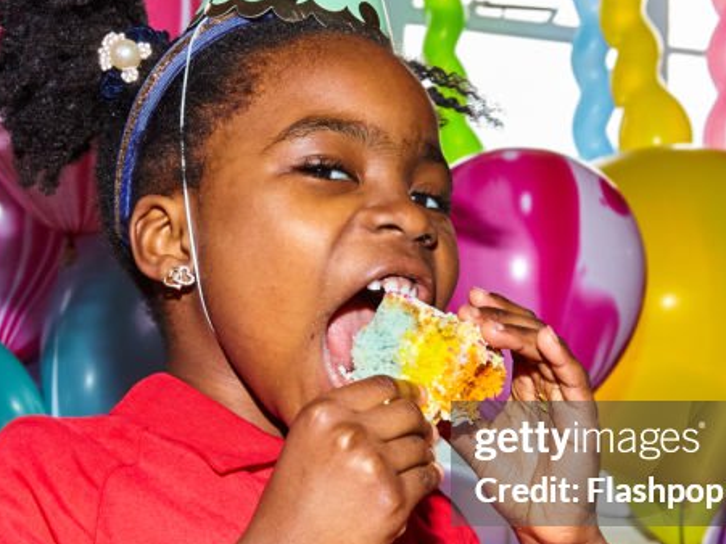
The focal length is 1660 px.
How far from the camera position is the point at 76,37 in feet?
5.09

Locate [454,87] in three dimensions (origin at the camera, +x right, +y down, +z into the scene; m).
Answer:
(0.09, -0.18, 1.59)

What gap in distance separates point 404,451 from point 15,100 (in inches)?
27.1

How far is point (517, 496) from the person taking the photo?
1.24 meters

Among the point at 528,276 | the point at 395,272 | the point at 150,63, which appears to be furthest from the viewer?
the point at 528,276

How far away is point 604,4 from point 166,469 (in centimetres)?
259

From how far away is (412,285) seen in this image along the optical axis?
1182 millimetres

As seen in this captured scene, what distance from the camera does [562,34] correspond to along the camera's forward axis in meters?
4.23

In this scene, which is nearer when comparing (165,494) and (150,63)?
(165,494)

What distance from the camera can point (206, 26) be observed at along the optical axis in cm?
140

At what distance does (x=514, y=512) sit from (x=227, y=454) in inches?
8.6

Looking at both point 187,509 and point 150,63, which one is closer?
point 187,509

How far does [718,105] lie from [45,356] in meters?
1.74

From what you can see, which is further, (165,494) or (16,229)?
(16,229)

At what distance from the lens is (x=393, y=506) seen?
1013mm

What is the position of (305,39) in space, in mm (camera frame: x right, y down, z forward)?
(-46, -183, 1305)

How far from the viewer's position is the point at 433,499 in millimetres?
1415

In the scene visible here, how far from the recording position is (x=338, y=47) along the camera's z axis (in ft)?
4.23

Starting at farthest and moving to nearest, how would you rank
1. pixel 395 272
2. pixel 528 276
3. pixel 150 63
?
pixel 528 276, pixel 150 63, pixel 395 272

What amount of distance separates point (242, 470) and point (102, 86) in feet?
1.51

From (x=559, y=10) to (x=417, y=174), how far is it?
10.0ft

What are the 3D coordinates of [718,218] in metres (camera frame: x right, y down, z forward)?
(0.60, -0.09, 2.81)

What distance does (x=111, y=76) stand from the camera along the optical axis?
150cm
